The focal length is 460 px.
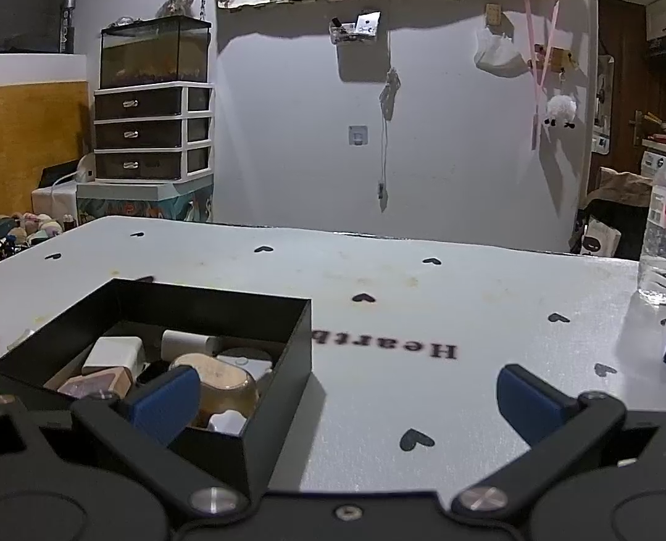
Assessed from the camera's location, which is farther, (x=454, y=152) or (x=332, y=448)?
(x=454, y=152)

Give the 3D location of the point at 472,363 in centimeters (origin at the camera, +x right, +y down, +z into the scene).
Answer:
(12.5, 8.5, 39.7)

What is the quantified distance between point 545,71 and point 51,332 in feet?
3.998

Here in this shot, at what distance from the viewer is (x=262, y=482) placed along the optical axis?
0.250m

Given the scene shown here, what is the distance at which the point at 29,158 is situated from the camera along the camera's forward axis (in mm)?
1203

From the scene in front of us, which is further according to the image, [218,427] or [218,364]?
[218,364]

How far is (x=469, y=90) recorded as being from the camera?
113.7 centimetres

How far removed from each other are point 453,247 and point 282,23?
89.7 centimetres

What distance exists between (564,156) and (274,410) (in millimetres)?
1156

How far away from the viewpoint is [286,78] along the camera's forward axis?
4.104 ft

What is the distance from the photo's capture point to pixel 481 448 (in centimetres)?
29.3

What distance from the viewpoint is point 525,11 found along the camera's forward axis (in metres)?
1.005

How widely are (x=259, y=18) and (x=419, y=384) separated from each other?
1.212 m

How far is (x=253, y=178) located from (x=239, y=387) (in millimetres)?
1151

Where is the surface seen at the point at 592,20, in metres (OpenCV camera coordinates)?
(0.704, -0.683, 0.975)

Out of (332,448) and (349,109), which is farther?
(349,109)

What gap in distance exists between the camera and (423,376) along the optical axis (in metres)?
0.381

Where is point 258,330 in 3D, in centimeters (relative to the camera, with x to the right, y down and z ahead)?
(-6.3, 5.1, 38.3)

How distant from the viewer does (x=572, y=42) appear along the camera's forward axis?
3.298 feet

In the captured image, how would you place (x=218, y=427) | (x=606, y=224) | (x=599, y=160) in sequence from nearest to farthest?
(x=218, y=427) → (x=606, y=224) → (x=599, y=160)

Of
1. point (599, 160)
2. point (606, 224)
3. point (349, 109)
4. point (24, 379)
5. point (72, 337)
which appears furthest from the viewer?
point (599, 160)

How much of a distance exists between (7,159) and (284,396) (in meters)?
1.330

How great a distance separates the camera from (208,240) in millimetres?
731
